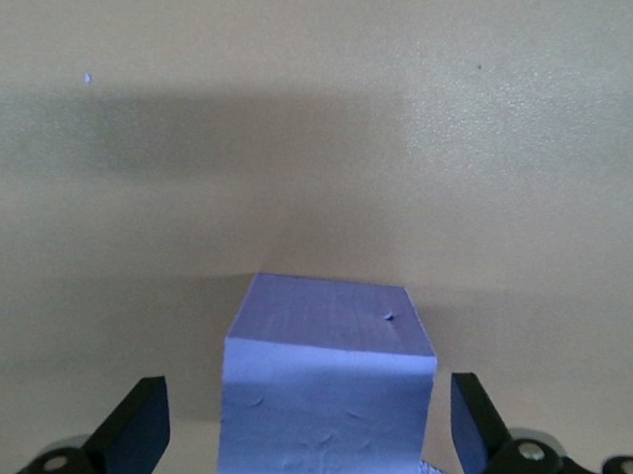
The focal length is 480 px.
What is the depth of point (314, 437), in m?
0.14
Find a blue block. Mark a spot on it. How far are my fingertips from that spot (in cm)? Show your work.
Where the fingertips would meet: pixel (310, 382), depth ≈ 16.4 cm
Blue block: pixel (329, 361), depth ≈ 13.7 cm
Ahead = object depth - fingertip depth = 13.7 - 16.4 = -2.7 cm
Right of the fingertips ≈ 0.7 cm
Down from the fingertips ≈ -1.6 cm
Distance = √(ahead² + right² + down²) = √((-2.7)² + 0.7² + (-1.6)²) = 3.2 cm
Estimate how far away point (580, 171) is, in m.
0.18
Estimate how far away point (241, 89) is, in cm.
17.7
